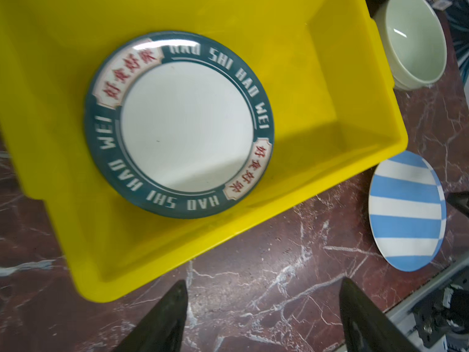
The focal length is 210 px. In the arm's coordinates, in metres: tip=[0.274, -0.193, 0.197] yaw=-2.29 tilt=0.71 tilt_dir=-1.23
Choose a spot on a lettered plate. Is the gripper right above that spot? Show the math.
Lettered plate: at (179, 133)
Where the gripper would land: (204, 232)
Gap right in the picture ≈ -0.035 m
Gap up in the picture ≈ 0.109 m
Picture right, in the arm's axes = (cos(yaw), sin(yaw)) = (cos(-2.29), sin(-2.29)) = (-0.659, -0.752)
Picture up, in the arm's axes = (-sin(yaw), cos(yaw)) = (0.752, -0.659)
Move = gap right × picture right + gap up × picture up = -0.035 × (-0.659, -0.752) + 0.109 × (0.752, -0.659) = (0.105, -0.046) m
New position = tip + move = (0.274, -0.193) + (0.105, -0.046) = (0.379, -0.239) m
Length of the move = √(0.105² + (-0.046)²) = 0.115 m
Lined up (within 0.02 m)? 0.115 ≥ 0.02, so no
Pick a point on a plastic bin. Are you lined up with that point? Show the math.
Plastic bin: at (336, 81)
Where the gripper would land: (204, 232)
Gap right in the picture ≈ 0.192 m
Gap up in the picture ≈ 0.213 m
Picture right, in the arm's axes = (cos(yaw), sin(yaw)) = (cos(-2.29), sin(-2.29)) = (-0.659, -0.752)
Picture up, in the arm's axes = (-sin(yaw), cos(yaw)) = (0.752, -0.659)
Move = gap right × picture right + gap up × picture up = 0.192 × (-0.659, -0.752) + 0.213 × (0.752, -0.659) = (0.034, -0.285) m
New position = tip + move = (0.274, -0.193) + (0.034, -0.285) = (0.308, -0.478) m
Length of the move = √(0.034² + (-0.285)²) = 0.287 m
Lined up (within 0.02 m)? 0.287 ≥ 0.02, so no
